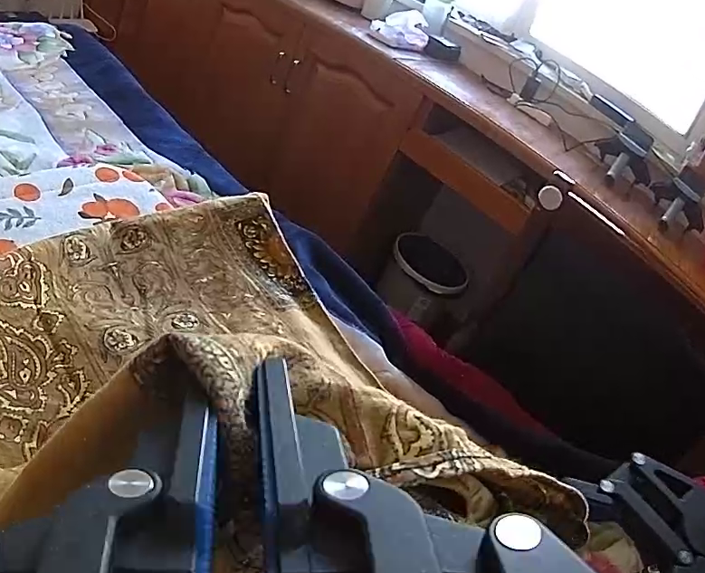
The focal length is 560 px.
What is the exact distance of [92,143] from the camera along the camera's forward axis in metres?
0.873

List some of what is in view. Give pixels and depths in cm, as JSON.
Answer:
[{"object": "gold-brown patterned cloth", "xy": [72, 348], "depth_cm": 25.1}, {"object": "waste bin", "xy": [430, 266], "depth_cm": 159.0}]

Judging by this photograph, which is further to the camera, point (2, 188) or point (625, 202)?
point (625, 202)

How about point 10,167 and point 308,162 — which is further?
point 308,162

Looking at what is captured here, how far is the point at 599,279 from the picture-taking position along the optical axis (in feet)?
2.322

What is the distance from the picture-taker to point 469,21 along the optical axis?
4.956ft

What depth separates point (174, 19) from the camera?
1589 mm

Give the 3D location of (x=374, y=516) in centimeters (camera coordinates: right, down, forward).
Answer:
(0.4, 3.2, 7.4)

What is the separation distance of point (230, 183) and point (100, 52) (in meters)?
0.558

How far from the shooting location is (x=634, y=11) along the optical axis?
1335 mm

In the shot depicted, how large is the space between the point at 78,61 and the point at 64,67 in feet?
0.162

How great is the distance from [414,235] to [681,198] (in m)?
0.765

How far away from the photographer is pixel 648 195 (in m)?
1.280

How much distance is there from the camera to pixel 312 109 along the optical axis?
143.6 cm

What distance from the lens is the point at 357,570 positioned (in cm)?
6.8

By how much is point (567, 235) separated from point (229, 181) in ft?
1.960

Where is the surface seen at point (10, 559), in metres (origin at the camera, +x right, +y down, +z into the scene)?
(-0.045, 0.040, 0.060)

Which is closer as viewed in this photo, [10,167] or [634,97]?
[10,167]
